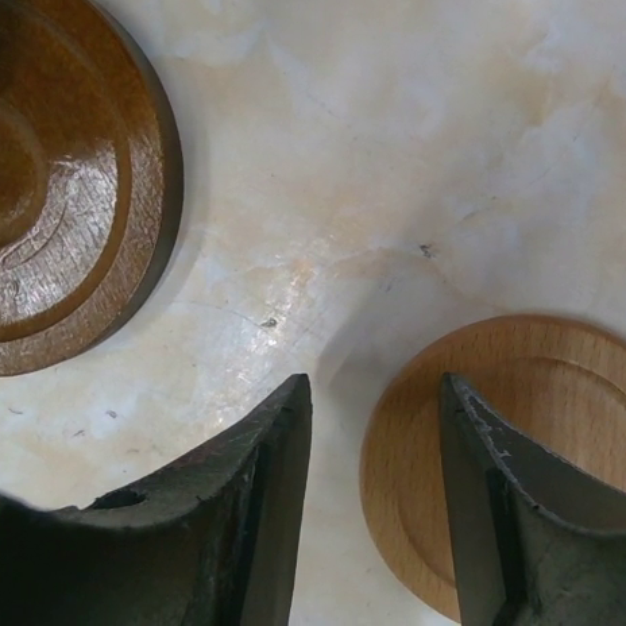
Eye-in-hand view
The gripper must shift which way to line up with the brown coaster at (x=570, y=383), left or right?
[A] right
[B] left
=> [A] right
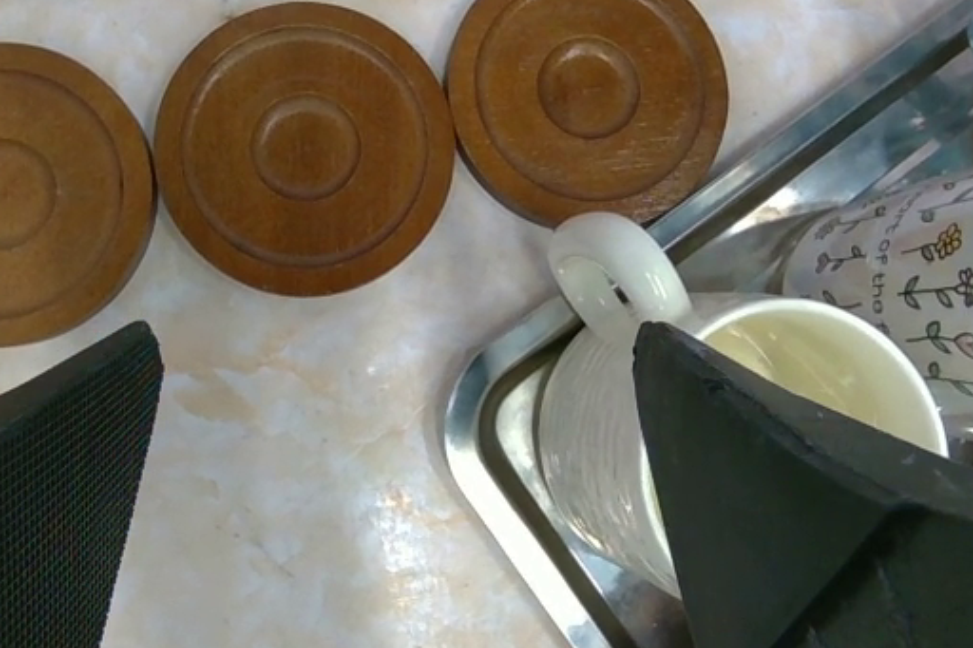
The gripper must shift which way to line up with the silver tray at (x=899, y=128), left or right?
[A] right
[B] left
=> [A] right
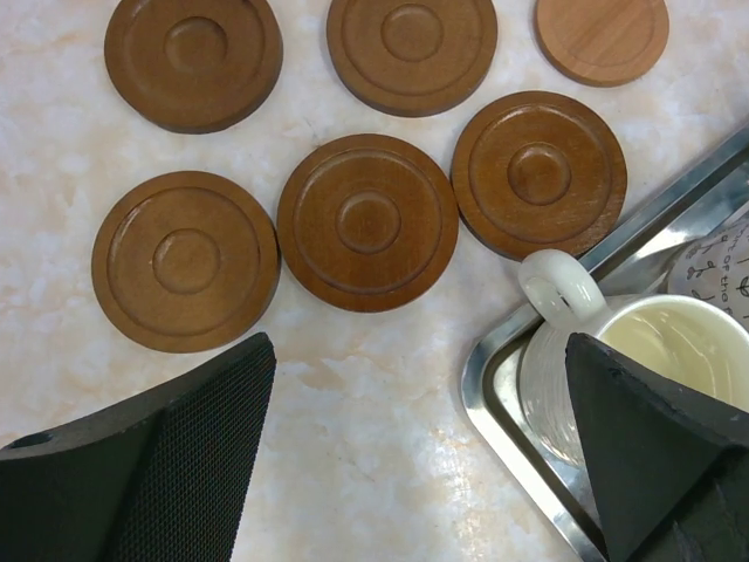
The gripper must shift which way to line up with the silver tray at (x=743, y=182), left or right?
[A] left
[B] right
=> [B] right
